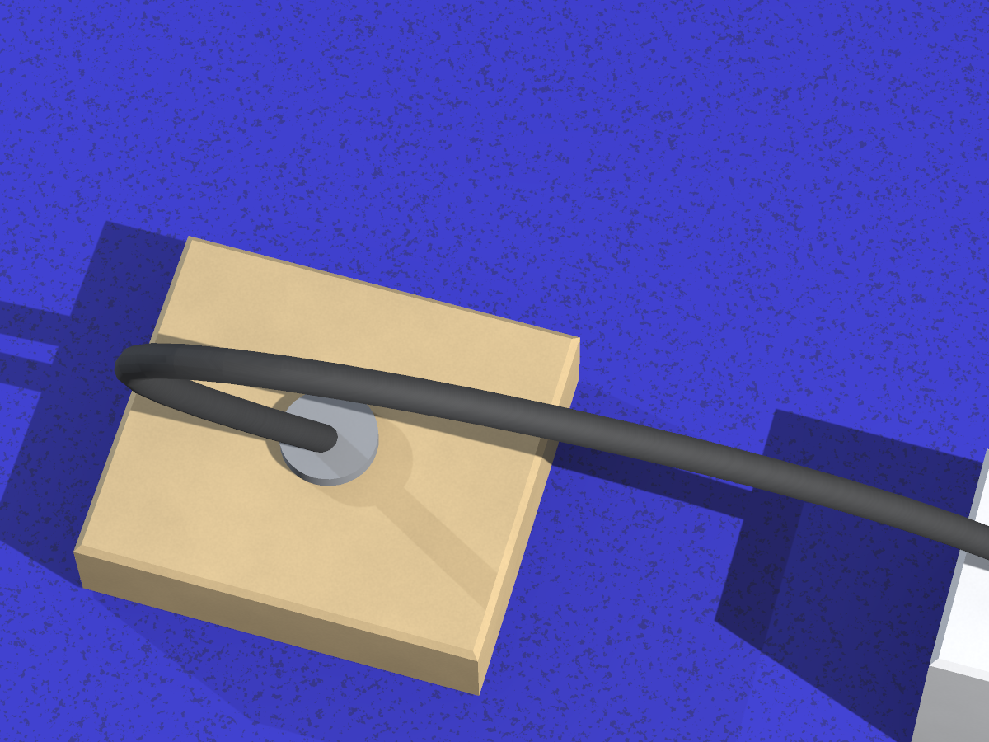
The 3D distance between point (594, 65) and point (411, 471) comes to 0.17 m.
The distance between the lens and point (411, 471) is 1.22 m.
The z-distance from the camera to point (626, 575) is 1.24 m.
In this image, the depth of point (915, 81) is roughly 1.31 m.
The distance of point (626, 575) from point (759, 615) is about 0.04 m.
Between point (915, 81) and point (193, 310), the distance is 0.24 m.
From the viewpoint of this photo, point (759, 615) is 1.23 m away.
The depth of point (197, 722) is 1.22 m.
